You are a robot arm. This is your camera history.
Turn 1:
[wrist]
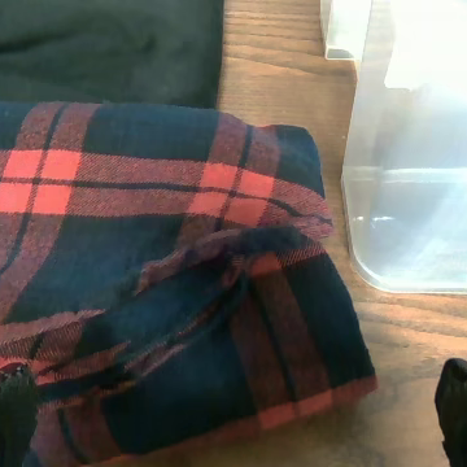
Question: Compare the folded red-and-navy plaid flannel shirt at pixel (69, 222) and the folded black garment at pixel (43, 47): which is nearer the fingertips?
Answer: folded red-and-navy plaid flannel shirt

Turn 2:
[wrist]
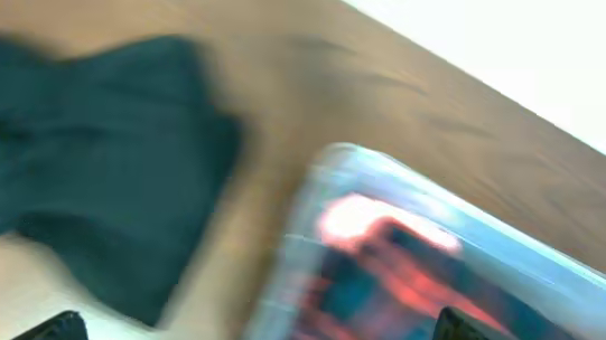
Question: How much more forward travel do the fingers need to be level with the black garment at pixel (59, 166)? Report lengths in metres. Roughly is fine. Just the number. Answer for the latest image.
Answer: 0.22

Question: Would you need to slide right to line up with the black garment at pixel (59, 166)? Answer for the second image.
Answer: no

